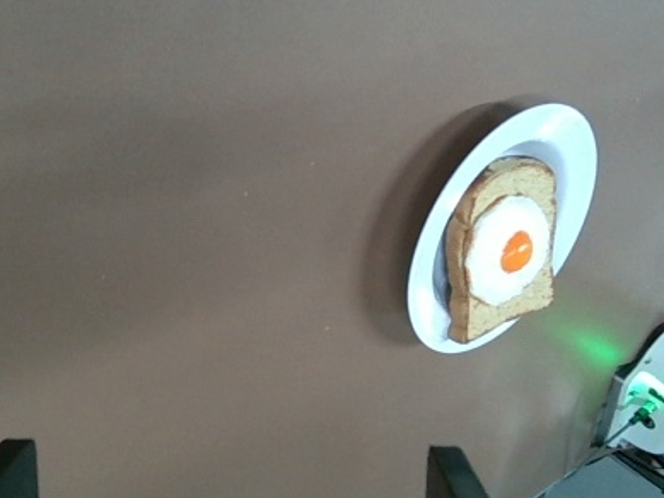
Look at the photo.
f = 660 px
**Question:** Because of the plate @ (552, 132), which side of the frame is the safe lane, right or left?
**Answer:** left

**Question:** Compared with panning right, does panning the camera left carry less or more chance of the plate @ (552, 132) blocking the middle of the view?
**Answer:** less

